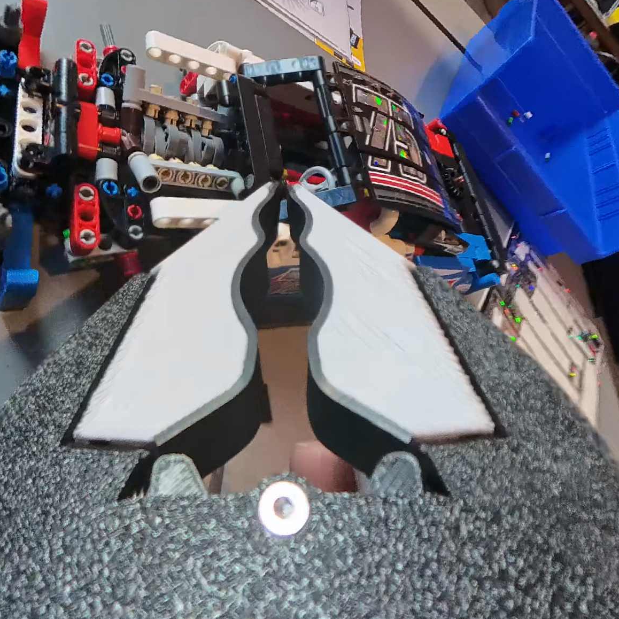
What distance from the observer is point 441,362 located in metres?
0.08

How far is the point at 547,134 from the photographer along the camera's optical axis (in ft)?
1.95

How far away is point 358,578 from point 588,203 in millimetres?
531

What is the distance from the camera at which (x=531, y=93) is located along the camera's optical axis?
0.56 m

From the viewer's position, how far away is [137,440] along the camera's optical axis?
0.07 m

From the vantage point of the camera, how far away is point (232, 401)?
0.235 ft

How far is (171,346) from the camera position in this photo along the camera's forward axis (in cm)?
7.9

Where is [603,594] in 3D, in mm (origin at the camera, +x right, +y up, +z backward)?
(31, -29, -53)

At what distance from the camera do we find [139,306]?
0.281 ft

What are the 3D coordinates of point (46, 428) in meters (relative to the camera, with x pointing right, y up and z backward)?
(-0.039, -0.017, -0.067)

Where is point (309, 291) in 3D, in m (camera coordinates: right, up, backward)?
(0.000, 0.006, -0.111)

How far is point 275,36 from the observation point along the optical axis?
27.2 centimetres

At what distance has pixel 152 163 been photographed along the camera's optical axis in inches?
5.63
